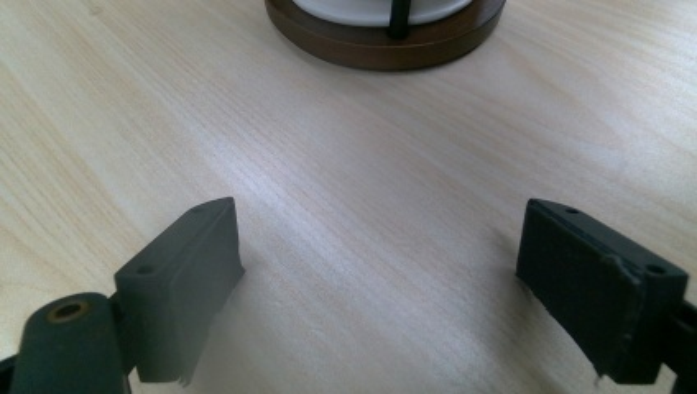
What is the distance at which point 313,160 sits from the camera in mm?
122

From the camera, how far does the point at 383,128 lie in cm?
12.8

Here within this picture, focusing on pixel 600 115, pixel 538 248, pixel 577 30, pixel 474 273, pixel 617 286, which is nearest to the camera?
pixel 617 286

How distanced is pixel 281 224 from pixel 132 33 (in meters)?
0.117

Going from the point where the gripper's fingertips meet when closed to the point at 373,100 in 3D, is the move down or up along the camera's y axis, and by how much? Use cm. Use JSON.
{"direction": "up", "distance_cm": 4.3}

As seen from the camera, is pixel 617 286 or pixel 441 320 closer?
pixel 617 286

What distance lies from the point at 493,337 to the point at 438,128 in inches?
2.78

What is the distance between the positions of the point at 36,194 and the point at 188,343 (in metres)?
0.092

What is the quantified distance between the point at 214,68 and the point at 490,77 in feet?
0.361

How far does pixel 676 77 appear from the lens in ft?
0.462

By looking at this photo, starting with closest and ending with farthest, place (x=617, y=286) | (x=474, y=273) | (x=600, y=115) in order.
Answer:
1. (x=617, y=286)
2. (x=474, y=273)
3. (x=600, y=115)

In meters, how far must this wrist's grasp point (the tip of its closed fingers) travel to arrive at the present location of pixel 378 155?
0.023

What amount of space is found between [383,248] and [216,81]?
0.093m

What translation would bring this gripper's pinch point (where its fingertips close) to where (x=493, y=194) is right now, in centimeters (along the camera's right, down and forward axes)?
(3.8, -0.7, 0.3)

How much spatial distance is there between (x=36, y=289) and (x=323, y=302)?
0.081 m

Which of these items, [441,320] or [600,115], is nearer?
[441,320]

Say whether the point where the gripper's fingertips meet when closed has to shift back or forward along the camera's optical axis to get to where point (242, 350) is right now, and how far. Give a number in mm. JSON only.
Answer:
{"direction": "back", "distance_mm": 20}

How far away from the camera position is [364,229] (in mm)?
109

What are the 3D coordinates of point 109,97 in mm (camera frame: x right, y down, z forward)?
(-91, -38, 136)

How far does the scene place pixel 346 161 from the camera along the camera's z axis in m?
0.121

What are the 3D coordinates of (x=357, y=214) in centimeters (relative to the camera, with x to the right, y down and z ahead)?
(0.3, 0.6, 11.2)

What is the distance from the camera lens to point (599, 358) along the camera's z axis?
0.066m

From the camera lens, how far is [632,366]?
61mm

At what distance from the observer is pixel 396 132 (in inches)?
5.02

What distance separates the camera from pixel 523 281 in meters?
0.098

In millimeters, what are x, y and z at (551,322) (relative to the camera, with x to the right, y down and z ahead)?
(55, 34, 96)

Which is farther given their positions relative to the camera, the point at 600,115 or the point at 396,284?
the point at 600,115
